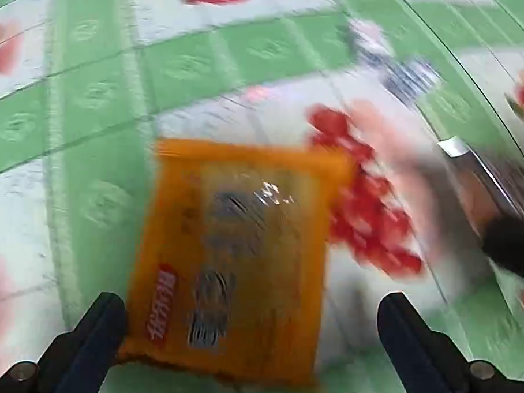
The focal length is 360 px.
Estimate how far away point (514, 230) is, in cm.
9.8
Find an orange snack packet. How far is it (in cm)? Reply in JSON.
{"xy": [224, 298], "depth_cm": 12.8}
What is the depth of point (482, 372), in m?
0.065
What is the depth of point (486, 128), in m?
0.182
